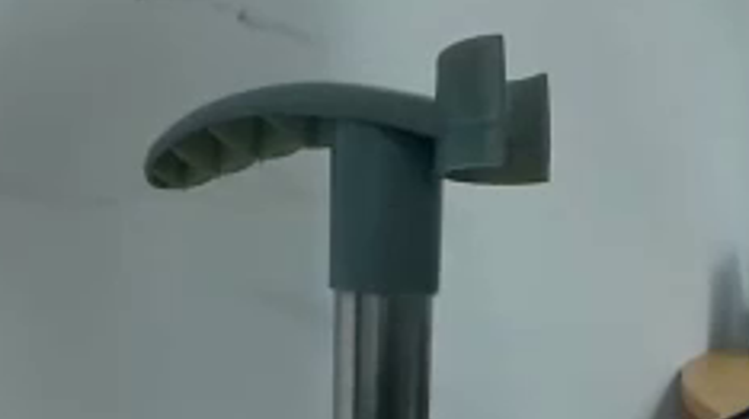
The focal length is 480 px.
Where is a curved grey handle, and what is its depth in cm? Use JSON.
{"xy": [484, 132], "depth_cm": 8.2}
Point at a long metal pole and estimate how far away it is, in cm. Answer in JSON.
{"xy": [382, 331], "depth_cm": 8.9}
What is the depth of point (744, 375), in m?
0.626
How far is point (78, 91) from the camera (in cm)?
18.5
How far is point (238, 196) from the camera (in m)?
0.236
